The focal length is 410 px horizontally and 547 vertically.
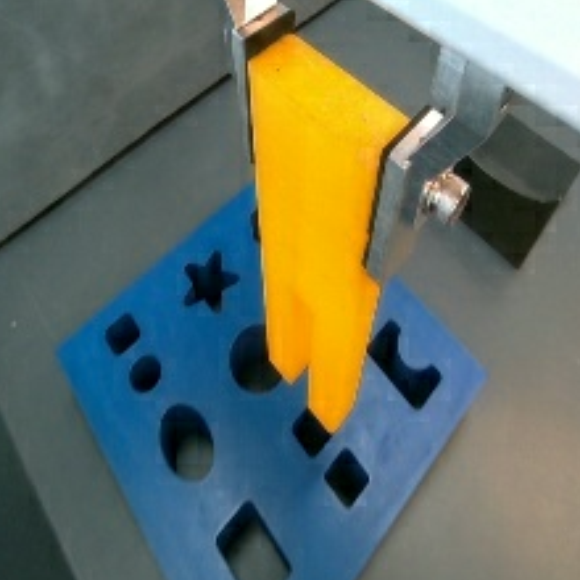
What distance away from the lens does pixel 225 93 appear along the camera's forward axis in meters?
0.500

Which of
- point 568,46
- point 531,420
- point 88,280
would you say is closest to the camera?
point 568,46

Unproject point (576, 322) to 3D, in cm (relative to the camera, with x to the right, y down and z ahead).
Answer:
(26.1, 2.3, 37.0)

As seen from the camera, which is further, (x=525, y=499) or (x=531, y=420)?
(x=531, y=420)

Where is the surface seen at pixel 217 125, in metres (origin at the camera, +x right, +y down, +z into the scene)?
(-0.084, -0.143, 0.476)

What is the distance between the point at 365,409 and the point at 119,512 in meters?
0.187

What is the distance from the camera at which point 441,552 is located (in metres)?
0.294

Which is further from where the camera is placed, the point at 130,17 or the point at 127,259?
the point at 130,17

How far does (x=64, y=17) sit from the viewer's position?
16.20 inches

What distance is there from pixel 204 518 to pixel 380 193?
20.7 cm

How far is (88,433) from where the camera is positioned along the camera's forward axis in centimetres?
32.9

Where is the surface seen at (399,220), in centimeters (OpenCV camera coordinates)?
(3.0, -1.4, 11.2)

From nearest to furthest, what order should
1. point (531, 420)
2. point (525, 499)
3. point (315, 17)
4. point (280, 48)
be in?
point (280, 48) < point (525, 499) < point (531, 420) < point (315, 17)

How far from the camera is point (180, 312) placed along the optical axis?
0.317 m

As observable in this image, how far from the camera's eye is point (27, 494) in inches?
11.90

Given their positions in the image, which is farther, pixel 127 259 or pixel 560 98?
pixel 127 259

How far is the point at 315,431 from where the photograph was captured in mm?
319

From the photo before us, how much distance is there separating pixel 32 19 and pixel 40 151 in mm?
95

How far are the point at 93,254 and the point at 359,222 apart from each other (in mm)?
348

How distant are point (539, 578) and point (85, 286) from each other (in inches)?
16.05

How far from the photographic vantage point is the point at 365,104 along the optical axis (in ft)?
0.390

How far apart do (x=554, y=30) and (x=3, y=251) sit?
1.534 ft

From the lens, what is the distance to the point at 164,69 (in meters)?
0.466
